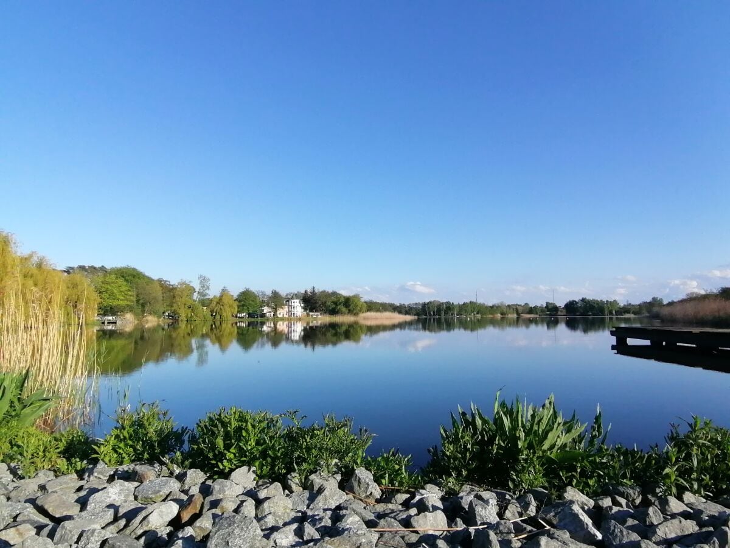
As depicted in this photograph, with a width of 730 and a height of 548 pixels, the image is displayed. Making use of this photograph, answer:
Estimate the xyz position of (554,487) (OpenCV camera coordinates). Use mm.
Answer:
(1448, 1629, 3436)

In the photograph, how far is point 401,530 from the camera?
2.59 metres

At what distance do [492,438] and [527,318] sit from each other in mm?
79650

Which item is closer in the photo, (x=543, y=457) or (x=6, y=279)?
(x=543, y=457)

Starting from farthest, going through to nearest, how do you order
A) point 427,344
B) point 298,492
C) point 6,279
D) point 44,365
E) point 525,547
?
point 427,344
point 6,279
point 44,365
point 298,492
point 525,547

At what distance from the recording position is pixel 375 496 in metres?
3.31

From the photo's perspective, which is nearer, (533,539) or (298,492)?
(533,539)

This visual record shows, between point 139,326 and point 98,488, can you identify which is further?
point 139,326

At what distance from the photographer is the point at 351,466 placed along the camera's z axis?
368 centimetres

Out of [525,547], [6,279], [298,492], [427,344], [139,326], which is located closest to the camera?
[525,547]

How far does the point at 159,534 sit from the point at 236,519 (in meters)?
0.53

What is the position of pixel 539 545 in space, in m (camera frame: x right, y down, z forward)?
(0.86, 1.33, 2.21)

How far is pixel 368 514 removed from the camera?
9.42ft

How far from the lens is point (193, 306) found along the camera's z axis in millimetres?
65250

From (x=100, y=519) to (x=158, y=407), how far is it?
6.08 ft

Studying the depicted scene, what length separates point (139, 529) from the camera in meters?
2.62

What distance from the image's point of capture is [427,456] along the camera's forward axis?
5.24 m

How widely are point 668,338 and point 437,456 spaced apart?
51.5 feet

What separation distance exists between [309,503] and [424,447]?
9.71 ft

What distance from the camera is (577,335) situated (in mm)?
28188

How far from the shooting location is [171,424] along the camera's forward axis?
4316 mm

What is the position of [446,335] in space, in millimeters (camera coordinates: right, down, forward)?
(5699, 4290, 31547)

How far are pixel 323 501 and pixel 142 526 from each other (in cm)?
111
